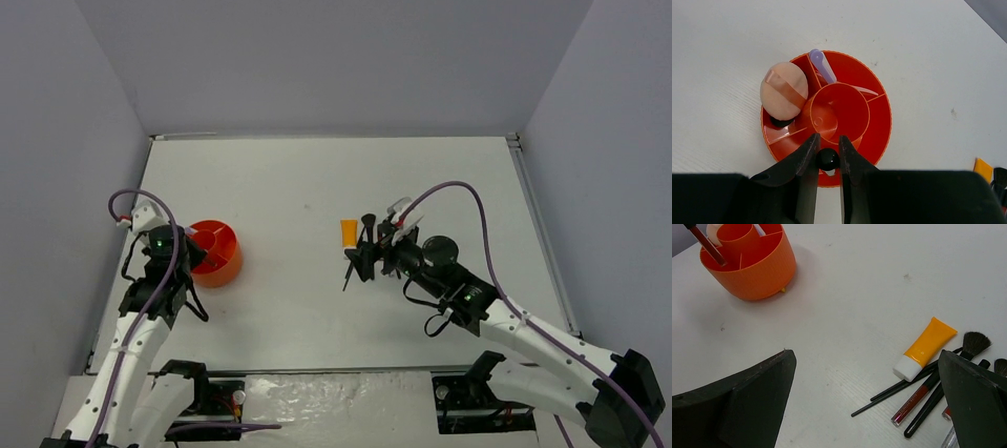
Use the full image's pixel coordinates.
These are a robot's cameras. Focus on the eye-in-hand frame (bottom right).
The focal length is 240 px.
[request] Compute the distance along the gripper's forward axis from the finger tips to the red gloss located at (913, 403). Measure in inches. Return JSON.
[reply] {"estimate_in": 1.9}
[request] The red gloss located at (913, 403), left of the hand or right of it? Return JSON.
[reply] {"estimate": "right"}
